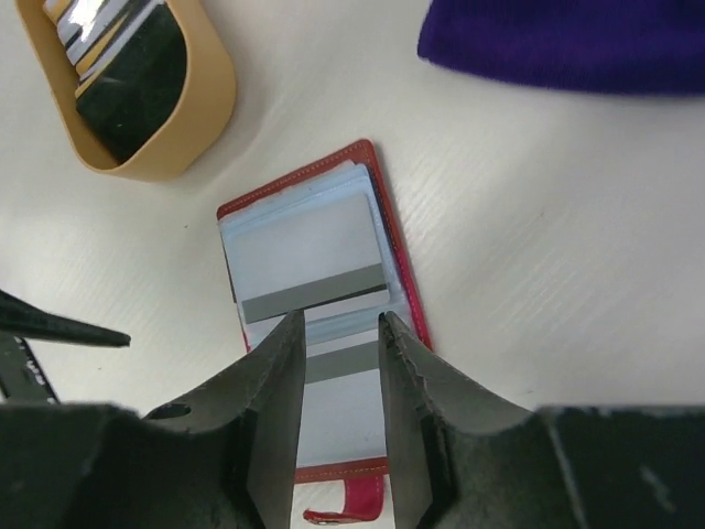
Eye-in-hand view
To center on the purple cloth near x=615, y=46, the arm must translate right.
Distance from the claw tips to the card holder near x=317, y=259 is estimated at 9 centimeters.
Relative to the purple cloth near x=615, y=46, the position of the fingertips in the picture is lower.
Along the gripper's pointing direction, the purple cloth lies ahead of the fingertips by 10 centimeters.
